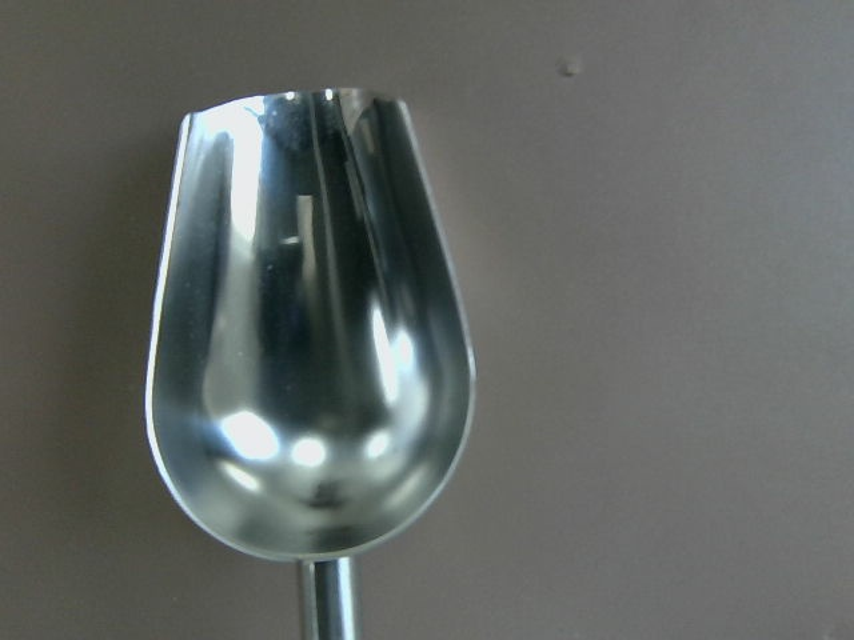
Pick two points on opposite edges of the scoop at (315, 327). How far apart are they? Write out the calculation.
Physical size ~ 14.5 cm
Opposite edges: (292, 560), (340, 89)
Size in pixels = sqrt((340 - 292)**2 + (560 - 89)**2) = 473 px
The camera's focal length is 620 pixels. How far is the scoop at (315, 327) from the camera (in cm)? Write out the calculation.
Depth = focal length * physical size / size in pixels = 620 * 14.5 / 473 = 19.0 cm
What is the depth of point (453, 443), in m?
0.20
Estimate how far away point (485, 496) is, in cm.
21.8
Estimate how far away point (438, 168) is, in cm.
20.3
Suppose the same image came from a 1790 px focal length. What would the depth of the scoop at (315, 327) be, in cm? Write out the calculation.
Depth = focal length * physical size / size in pixels = 1790 * 14.5 / 473 = 54.9 cm
